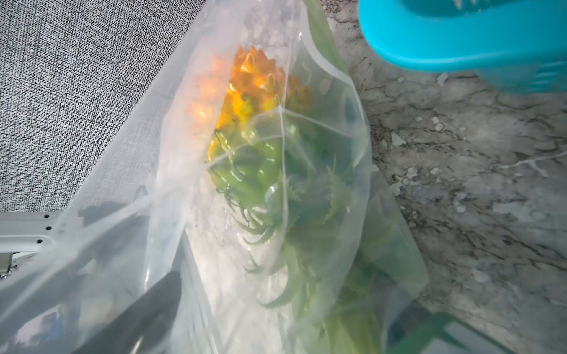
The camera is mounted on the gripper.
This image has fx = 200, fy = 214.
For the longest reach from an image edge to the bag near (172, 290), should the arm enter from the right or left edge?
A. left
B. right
B. right
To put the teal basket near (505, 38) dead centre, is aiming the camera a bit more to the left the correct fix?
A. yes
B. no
B. no
